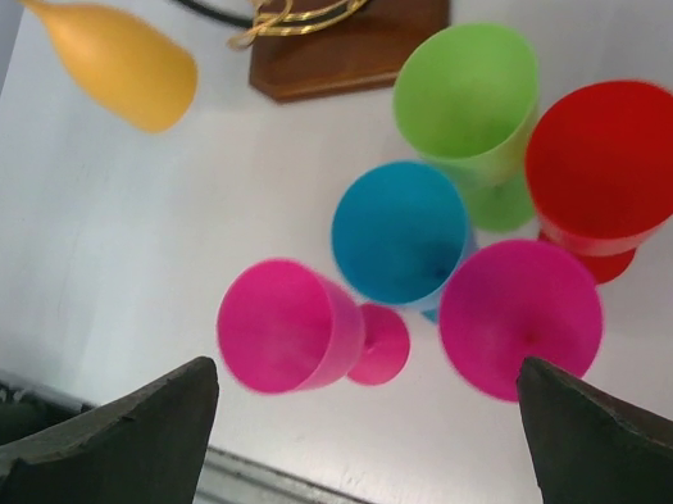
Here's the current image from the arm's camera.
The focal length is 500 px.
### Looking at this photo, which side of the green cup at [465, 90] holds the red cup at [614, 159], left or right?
right

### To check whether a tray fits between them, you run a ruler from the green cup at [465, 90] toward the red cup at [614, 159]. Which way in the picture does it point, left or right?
right

